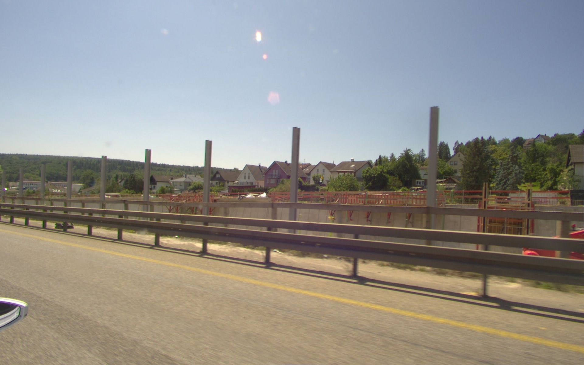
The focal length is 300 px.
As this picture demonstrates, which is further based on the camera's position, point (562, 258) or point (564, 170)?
point (564, 170)

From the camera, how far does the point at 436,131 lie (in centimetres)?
901

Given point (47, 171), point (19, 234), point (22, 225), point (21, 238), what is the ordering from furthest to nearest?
1. point (47, 171)
2. point (22, 225)
3. point (19, 234)
4. point (21, 238)

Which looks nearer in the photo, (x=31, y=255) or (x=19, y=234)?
(x=31, y=255)

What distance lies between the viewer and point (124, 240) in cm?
932

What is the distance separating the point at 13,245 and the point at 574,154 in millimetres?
88049

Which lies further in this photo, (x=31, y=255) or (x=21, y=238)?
(x=21, y=238)

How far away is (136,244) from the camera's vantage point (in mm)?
8627

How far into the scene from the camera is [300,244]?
34.7 metres

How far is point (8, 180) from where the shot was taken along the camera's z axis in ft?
101

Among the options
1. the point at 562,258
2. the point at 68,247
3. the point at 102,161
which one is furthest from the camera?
the point at 102,161

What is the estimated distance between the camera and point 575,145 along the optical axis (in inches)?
2590

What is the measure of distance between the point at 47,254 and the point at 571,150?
88735 millimetres

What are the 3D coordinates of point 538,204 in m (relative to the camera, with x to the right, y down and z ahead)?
(23.90, 1.51, 29.03)

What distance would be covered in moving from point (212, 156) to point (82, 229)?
601cm

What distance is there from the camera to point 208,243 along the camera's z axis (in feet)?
28.4

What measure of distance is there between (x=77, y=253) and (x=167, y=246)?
81.3 inches

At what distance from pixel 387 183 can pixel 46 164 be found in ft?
230

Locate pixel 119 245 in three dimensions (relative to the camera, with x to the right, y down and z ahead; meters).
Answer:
(-4.90, 1.57, 8.46)

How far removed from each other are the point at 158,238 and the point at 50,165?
2354 cm

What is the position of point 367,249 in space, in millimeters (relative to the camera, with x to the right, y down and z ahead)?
(7661, 5994, 30387)

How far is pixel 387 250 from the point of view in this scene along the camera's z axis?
2936cm

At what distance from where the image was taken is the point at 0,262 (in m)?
6.29
